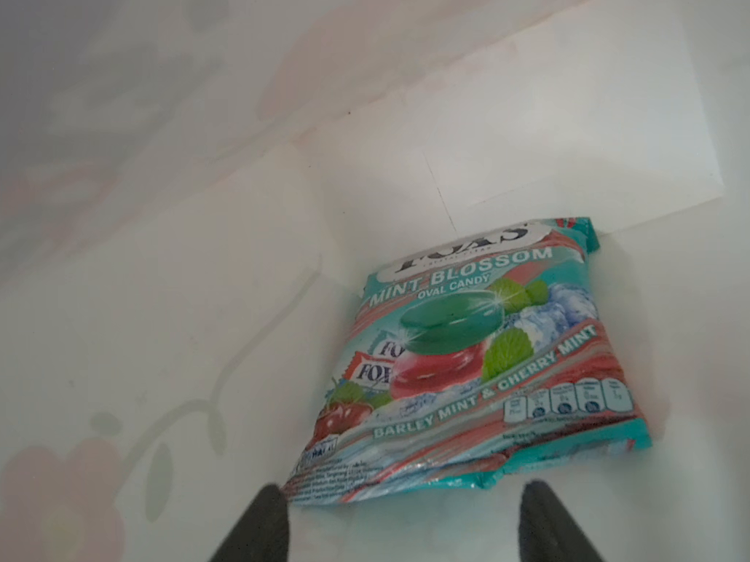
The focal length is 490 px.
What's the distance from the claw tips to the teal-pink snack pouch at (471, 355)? Around 4.7 in, I'd say.
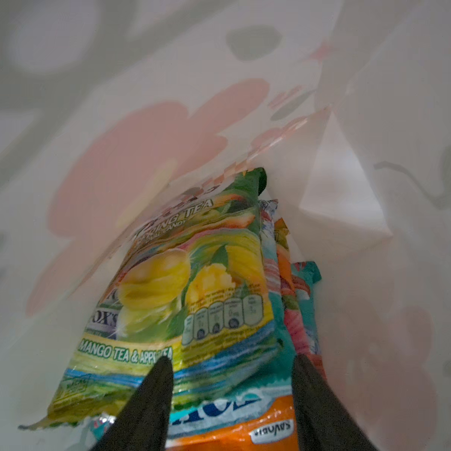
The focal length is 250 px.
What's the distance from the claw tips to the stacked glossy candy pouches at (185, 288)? Around 2.2 in, I'd say.
